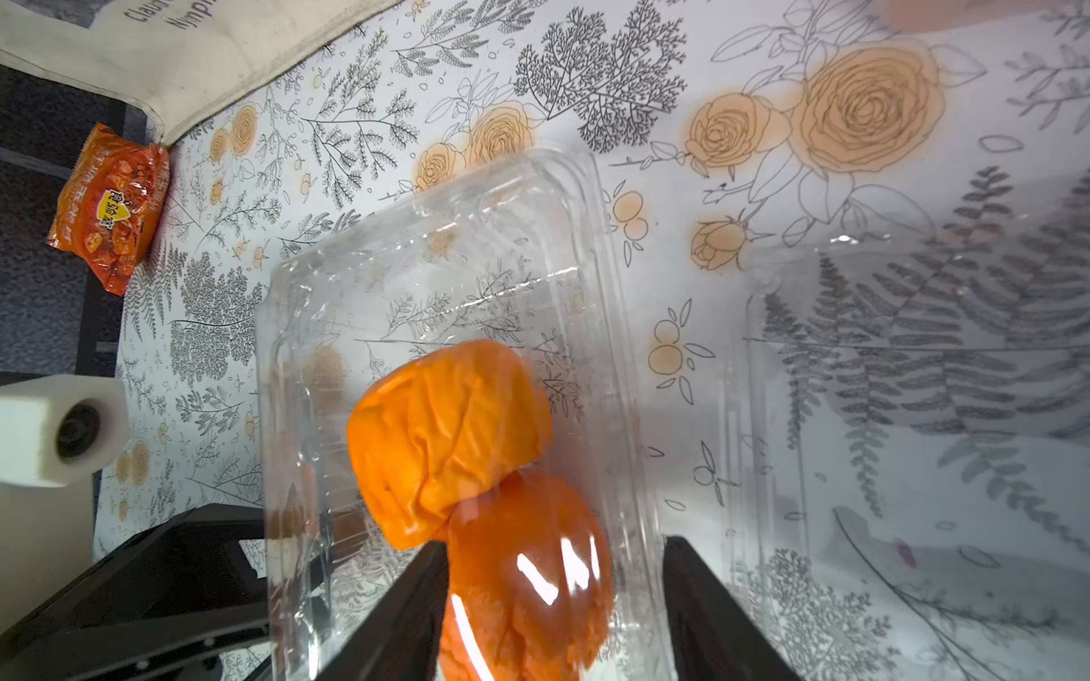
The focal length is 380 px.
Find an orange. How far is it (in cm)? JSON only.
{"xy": [452, 421], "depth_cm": 12.4}
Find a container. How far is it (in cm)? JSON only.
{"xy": [478, 261], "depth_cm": 19.5}
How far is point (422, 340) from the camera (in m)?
0.21
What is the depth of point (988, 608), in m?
0.11
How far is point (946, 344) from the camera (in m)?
0.11
